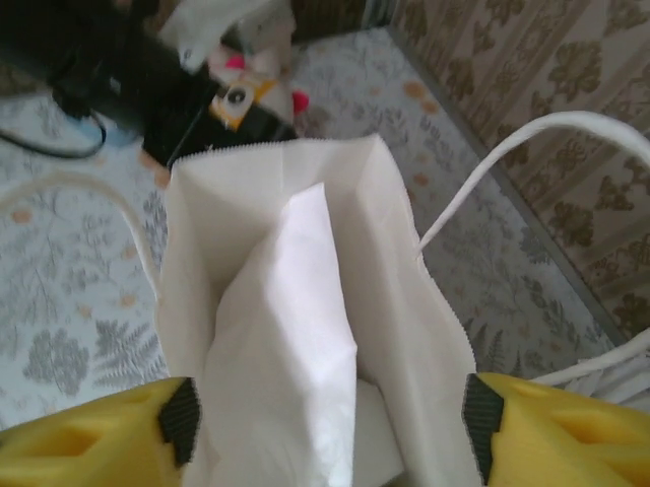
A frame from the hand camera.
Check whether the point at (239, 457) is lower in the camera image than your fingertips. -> Yes.
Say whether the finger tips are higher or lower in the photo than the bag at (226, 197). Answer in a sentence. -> In the photo, the finger tips appear lower than the bag at (226, 197).
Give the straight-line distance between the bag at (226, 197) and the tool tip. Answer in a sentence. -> Measured from the fingertips, the bag at (226, 197) is 16.1 cm away.
